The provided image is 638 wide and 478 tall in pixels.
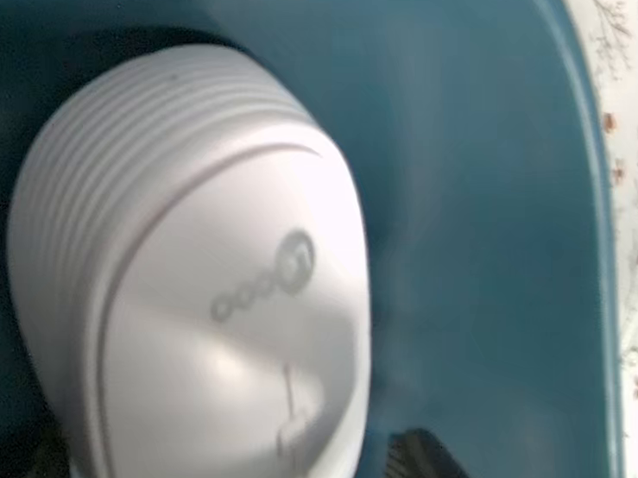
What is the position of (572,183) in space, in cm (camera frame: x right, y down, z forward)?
(3.8, -0.9, 9.8)

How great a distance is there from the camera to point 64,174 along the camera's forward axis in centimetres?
7.4

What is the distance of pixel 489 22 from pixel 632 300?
28.2cm

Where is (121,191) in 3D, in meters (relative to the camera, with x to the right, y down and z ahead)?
(-0.025, -0.006, 0.070)

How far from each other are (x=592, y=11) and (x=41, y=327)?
25.9 centimetres

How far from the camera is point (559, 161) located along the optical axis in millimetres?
96

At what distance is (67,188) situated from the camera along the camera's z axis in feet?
0.241

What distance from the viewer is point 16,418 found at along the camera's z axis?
0.093 m

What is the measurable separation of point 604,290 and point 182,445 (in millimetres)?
70

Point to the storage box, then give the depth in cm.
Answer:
[513,64], 8.9 cm

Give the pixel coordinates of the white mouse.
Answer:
(200, 297)

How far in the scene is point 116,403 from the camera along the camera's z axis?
74mm

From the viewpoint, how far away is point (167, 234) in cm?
7.1

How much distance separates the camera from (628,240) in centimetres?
31.7

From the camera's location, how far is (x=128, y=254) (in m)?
0.070
